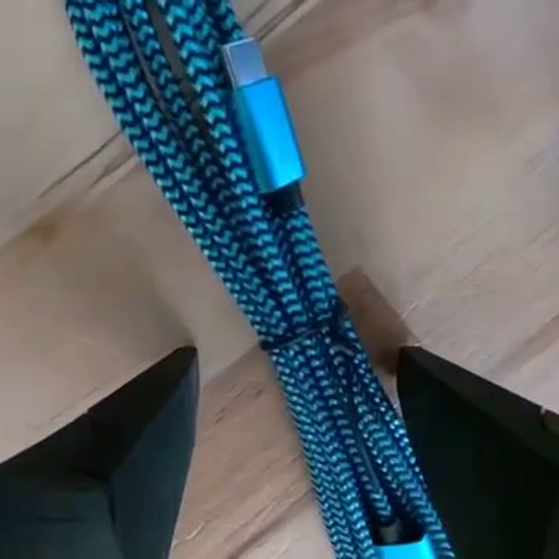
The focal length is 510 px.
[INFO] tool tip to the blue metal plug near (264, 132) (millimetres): 51
